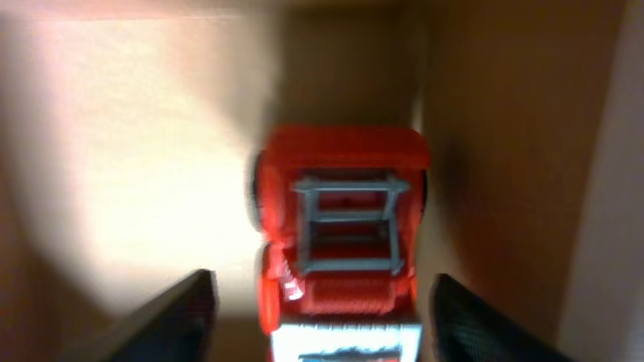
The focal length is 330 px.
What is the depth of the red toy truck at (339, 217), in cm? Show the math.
True size: about 5.7 cm
Edge pixels: (338, 324), (341, 126)
Size in pixels = sqrt((341 - 338)^2 + (324 - 126)^2) = 198 px
Distance from the camera = focal length * true size / size in pixels = 330 * 5.7 / 198 = 9.5 cm
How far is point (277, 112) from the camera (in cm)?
13.8
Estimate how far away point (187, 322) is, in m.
0.078
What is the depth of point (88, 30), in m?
0.129
